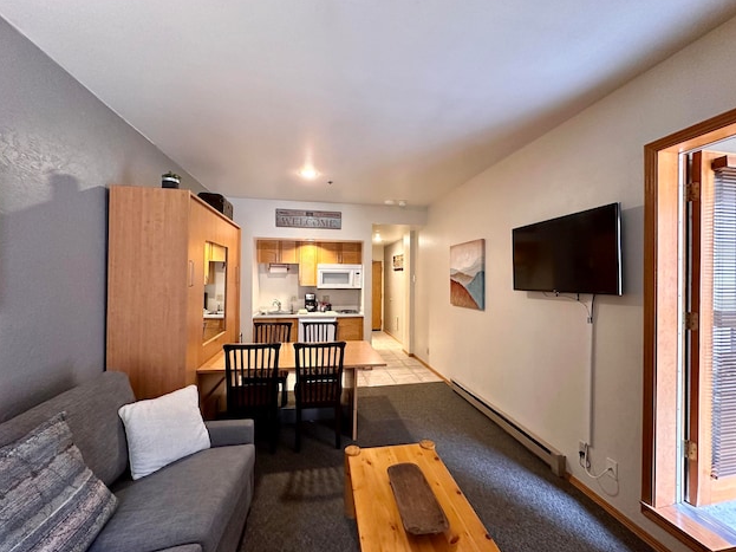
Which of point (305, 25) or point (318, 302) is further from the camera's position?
point (318, 302)

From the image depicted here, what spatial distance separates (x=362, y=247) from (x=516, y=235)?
3.07 metres

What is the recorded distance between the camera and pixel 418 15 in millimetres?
1370

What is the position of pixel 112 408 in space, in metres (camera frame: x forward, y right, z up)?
(1.63, -1.34, -0.70)

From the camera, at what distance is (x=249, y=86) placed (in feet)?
6.27

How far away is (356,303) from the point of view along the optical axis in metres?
6.08

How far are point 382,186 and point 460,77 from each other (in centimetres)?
217

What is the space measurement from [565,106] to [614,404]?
6.61 ft

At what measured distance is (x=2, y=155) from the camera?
141 cm

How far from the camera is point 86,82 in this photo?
189 cm

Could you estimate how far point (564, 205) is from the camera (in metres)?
2.35

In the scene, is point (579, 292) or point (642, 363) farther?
point (579, 292)

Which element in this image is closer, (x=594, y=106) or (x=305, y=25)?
(x=305, y=25)

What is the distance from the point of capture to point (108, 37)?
152 cm

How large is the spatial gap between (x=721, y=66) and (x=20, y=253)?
11.4 feet

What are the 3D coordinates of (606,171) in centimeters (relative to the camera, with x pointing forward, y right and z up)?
(201, 158, 69)

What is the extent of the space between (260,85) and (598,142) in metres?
2.25

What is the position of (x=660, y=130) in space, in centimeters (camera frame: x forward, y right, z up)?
(168, 163, 81)

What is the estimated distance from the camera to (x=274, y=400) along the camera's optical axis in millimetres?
2606

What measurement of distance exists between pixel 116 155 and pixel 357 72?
73.1 inches

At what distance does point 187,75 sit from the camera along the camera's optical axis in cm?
181

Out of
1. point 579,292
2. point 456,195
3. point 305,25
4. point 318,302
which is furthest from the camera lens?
point 318,302

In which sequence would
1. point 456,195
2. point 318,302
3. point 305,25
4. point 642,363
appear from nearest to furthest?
point 305,25
point 642,363
point 456,195
point 318,302
